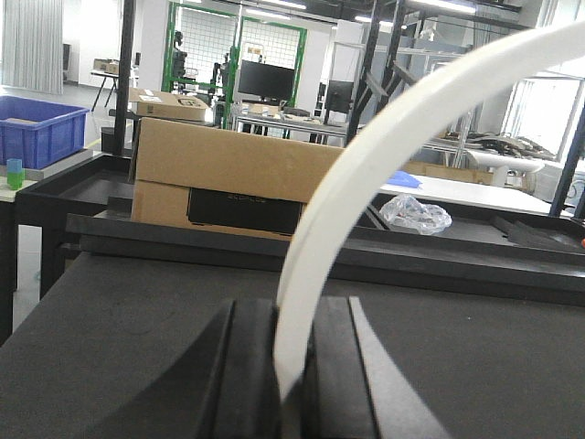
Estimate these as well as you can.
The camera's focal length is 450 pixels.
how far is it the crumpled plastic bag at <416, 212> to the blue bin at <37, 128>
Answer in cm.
134.4 centimetres
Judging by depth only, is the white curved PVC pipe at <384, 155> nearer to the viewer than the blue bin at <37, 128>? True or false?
true
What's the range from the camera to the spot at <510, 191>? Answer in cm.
269.6 centimetres
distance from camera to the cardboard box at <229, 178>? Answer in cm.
94.0 centimetres
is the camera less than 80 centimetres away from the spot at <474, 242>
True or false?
false
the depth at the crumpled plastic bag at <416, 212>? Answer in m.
1.762 metres
